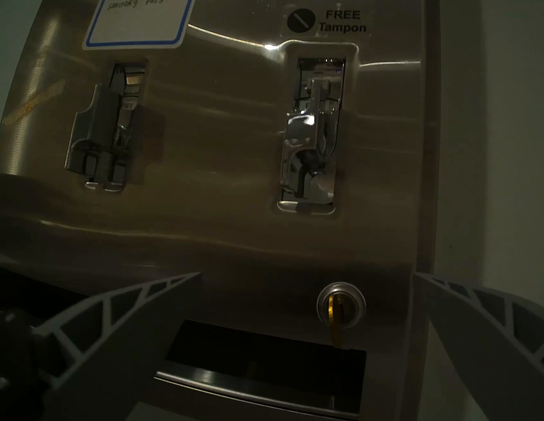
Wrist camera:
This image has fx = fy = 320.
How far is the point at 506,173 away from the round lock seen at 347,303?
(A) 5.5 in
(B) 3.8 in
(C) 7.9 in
A
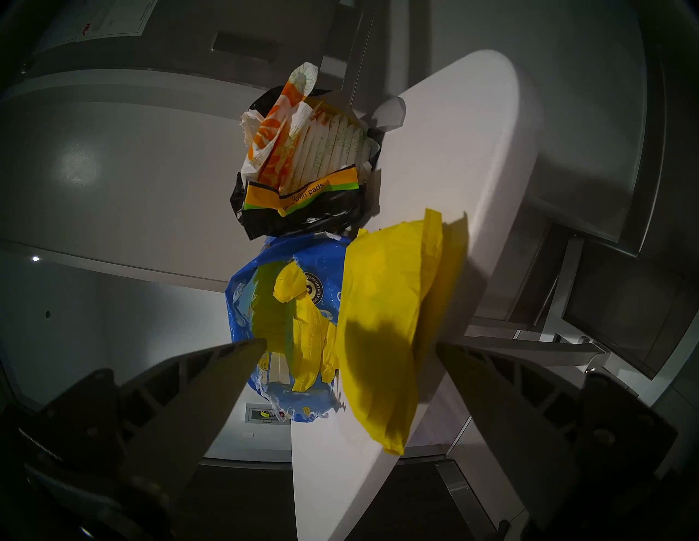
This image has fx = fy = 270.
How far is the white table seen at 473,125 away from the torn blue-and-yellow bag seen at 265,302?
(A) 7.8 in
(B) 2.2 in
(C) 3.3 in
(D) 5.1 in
A
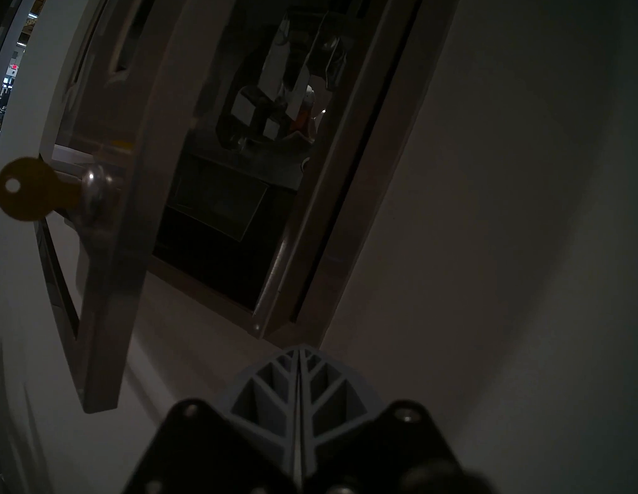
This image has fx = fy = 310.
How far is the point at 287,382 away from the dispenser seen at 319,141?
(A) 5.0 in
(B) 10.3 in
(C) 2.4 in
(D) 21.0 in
A
